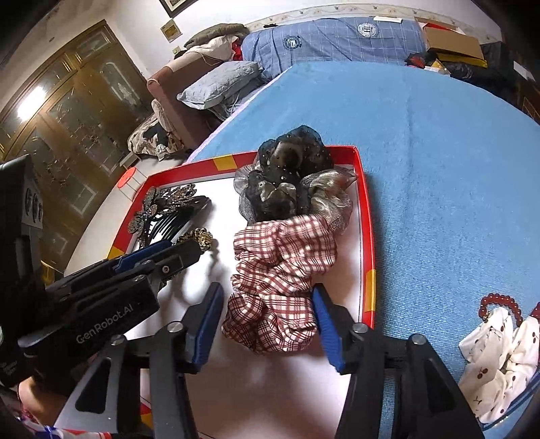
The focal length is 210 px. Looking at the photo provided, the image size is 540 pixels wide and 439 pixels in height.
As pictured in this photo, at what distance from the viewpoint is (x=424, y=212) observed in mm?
138

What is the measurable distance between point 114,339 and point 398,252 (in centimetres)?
18.1

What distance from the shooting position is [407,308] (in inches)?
4.37

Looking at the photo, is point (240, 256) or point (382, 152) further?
point (382, 152)

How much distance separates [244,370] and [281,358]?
0.029m

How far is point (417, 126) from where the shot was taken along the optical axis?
0.184 m

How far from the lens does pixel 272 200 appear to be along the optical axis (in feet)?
0.436

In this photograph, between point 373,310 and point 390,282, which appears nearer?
point 373,310

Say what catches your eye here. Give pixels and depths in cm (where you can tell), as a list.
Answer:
- red bead bracelet (500, 301)
- white cherry-print scrunchie (500, 351)
- blue cover (439, 135)
- grey-black organza scrunchie (290, 179): 13.8 cm
- red-rimmed white tray (366, 209): 12.9 cm
- red plaid scrunchie (284, 280): 11.0 cm

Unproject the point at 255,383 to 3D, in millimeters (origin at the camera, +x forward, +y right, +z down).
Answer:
(114, -7, 103)

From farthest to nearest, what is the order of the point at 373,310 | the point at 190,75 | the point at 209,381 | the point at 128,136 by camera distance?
the point at 128,136, the point at 190,75, the point at 209,381, the point at 373,310

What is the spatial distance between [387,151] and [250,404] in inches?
10.20

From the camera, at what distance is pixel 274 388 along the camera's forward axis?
4.29 inches

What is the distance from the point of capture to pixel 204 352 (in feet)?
0.230

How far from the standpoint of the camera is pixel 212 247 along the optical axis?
18.1 cm

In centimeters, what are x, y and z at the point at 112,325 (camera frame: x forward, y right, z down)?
(6.4, -6.7, 4.0)

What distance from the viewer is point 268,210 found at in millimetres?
136

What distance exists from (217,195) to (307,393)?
199 millimetres
